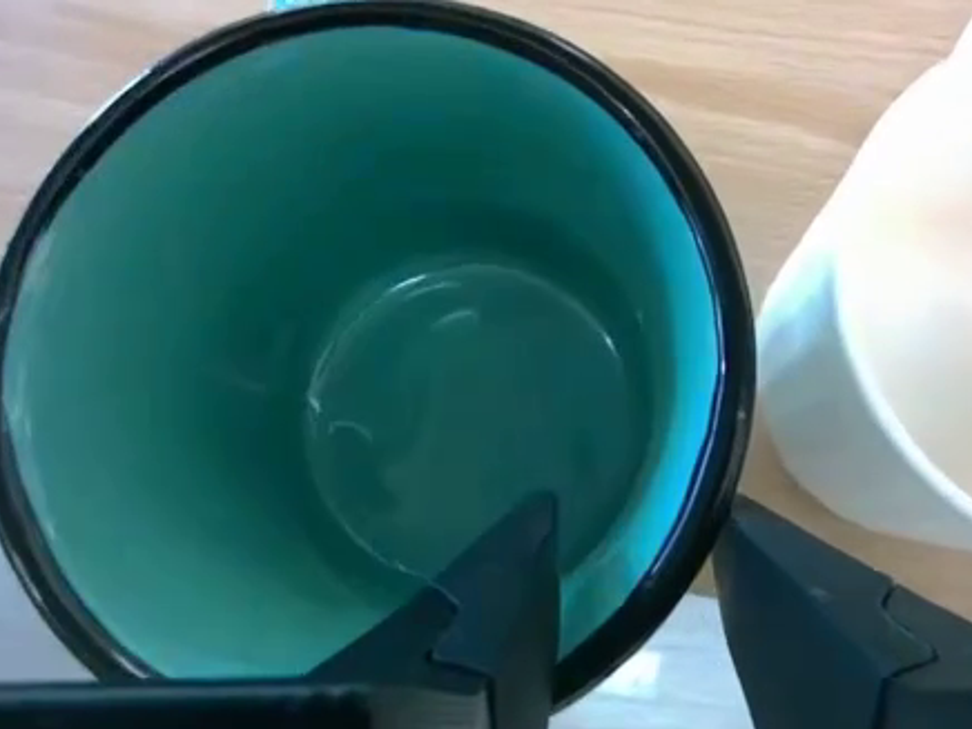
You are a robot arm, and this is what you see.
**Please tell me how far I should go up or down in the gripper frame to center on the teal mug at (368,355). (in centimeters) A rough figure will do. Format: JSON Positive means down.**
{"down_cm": -1}

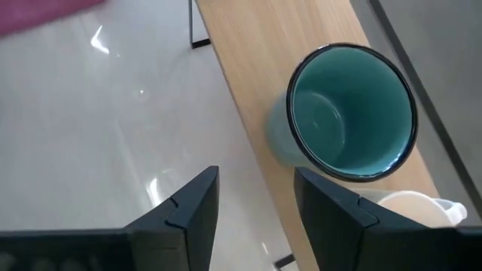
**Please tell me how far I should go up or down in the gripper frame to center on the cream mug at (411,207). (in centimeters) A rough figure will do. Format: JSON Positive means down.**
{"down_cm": 7}

